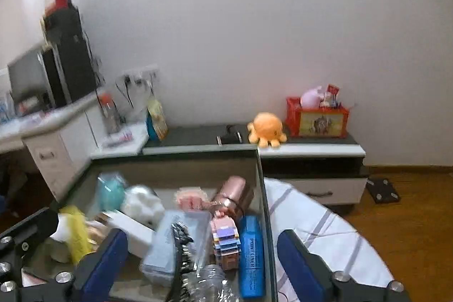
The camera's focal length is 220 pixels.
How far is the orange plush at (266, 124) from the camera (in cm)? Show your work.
Actual span ≈ 16.0 cm
Edges: (266, 112), (266, 146)
Apparent span = 146 − 112 = 34 px
Depth = focal length × actual span ÷ apparent span = 220 × 16.0 ÷ 34 = 103.5 cm
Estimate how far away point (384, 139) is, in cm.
117.0
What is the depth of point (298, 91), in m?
1.127
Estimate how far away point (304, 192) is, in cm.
102.3
